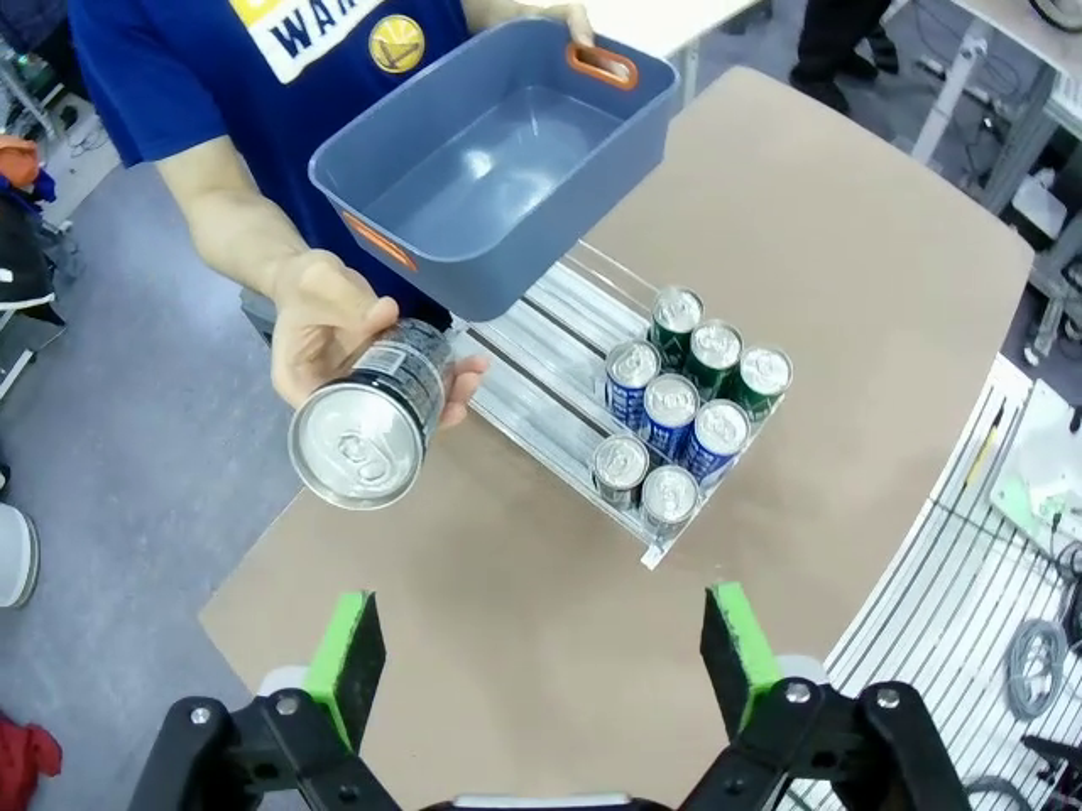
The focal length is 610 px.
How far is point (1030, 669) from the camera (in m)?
0.626
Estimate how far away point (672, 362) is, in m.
0.639
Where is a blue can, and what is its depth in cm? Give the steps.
Pixel: (670, 404)
Edge pixels: (647, 416), (692, 419)
Apparent size = √((692 − 647)² + (419 − 416)²) = 45 px
Actual size ≈ 4.2 cm
Distance from the camera = focal length × actual size / apparent size = 610 × 4.2 / 45 = 56.9 cm
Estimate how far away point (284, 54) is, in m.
0.457
